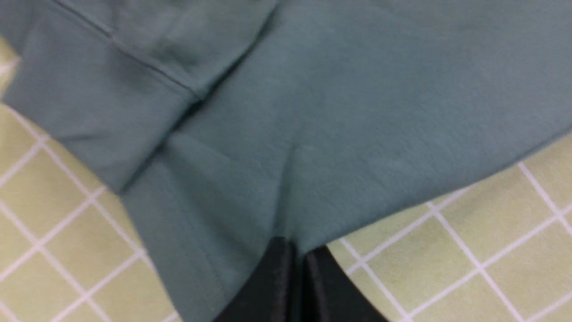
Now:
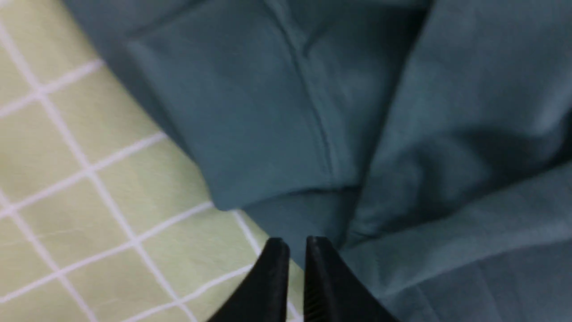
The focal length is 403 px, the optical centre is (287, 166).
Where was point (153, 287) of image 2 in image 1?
out of view
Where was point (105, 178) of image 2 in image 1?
out of view
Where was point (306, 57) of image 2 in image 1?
out of view
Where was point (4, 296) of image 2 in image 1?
out of view
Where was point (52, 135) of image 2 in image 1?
out of view
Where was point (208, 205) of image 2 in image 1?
out of view
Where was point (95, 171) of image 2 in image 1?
out of view
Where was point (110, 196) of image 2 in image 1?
out of view
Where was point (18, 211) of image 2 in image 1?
out of view
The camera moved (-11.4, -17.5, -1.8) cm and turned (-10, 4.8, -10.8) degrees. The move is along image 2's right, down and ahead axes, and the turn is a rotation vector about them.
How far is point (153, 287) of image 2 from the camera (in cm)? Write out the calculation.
In image 1: out of view, so can't triangulate
Depth ≈ 20.1 cm
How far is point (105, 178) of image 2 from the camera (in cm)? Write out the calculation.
In image 1: out of view, so can't triangulate
Depth ≈ 18.4 cm
